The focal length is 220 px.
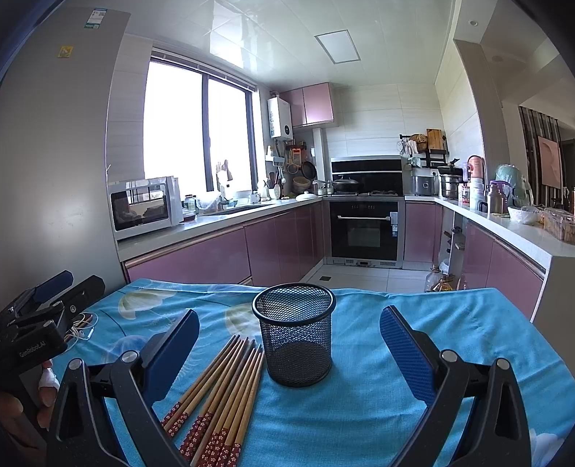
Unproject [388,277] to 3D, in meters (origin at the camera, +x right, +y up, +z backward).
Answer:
(1.021, -0.428, -2.051)

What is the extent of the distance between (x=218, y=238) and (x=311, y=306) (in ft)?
2.99

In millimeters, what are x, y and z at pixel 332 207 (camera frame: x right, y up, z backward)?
(496, 283, -2403)

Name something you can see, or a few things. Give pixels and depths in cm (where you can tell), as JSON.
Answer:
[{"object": "mesh cup", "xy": [295, 332]}, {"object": "chopsticks", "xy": [219, 391], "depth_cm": 20.0}]

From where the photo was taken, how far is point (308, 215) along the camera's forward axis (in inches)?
84.99

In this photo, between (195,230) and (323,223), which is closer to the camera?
(195,230)

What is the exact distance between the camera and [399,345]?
0.08m

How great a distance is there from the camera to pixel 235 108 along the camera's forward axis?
216.2 centimetres

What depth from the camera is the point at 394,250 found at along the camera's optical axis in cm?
219.1

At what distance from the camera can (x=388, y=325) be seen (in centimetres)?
9.7

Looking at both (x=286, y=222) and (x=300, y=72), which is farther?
(x=300, y=72)

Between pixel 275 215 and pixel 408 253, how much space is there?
1.51m

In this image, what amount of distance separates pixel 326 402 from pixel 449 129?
2831mm

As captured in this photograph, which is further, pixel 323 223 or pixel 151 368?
pixel 323 223

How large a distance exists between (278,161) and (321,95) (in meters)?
1.06

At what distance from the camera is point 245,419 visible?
163 mm

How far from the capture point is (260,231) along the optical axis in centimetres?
141.0

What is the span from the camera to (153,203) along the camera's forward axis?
898 millimetres
